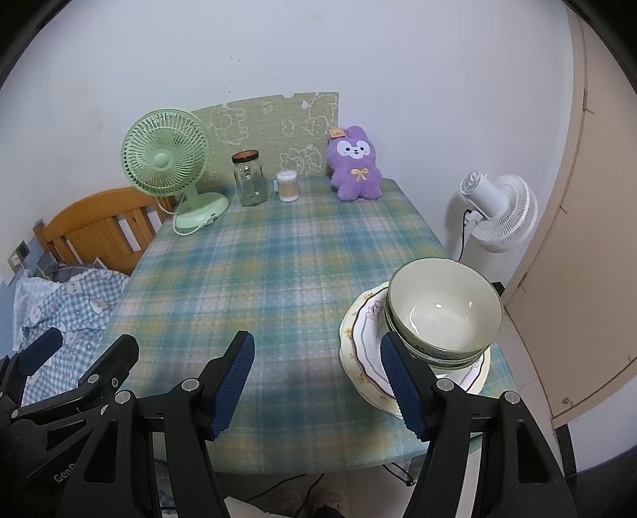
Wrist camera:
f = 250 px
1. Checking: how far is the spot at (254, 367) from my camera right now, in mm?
313
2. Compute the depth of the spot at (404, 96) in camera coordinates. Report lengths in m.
0.552
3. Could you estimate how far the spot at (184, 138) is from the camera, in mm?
403
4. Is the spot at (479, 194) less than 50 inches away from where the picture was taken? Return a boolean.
true
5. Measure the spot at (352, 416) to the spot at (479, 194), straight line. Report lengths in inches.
27.2
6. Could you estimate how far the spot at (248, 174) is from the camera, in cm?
56.0
